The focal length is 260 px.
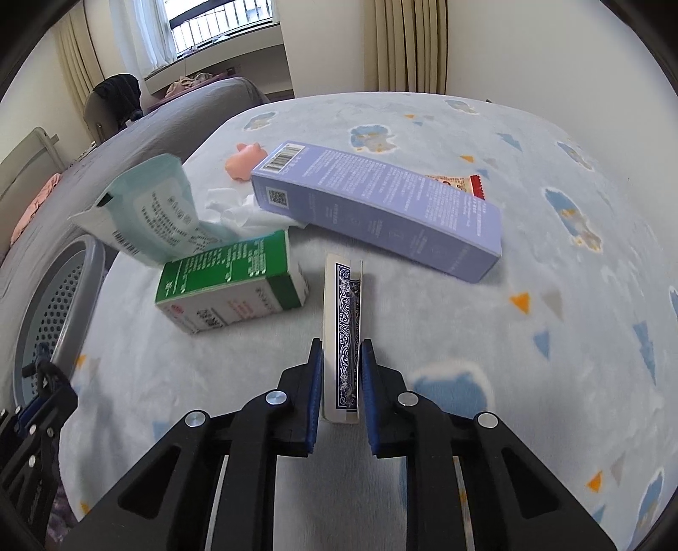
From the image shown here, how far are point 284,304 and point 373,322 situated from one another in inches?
1.92

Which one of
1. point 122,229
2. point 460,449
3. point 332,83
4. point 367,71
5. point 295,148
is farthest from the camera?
point 332,83

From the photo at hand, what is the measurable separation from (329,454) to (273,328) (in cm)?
7.3

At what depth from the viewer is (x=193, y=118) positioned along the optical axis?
540 millimetres

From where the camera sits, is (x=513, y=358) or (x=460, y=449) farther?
(x=513, y=358)

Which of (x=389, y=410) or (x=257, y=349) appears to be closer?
(x=389, y=410)

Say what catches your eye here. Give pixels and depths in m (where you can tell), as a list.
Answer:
- torn pale green pouch [153, 216]: 0.096 m
- long purple box [376, 208]: 0.129 m
- red-edged wrapper [459, 184]
- pink pig toy [245, 163]: 0.222 m

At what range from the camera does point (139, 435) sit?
4.13 inches

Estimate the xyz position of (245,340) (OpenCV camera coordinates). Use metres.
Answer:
(-0.054, 0.029, 0.138)

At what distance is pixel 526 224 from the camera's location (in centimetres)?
16.8

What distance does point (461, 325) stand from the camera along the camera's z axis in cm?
13.1

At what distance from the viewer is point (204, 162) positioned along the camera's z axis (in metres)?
0.283

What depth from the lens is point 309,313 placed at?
5.69 inches

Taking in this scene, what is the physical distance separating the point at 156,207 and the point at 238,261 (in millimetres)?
50

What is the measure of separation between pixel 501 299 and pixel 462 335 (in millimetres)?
37

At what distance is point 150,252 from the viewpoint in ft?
0.370

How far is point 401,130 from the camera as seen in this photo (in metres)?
0.270

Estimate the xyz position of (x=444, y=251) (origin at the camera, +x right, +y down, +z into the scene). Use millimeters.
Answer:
(57, -21, 134)
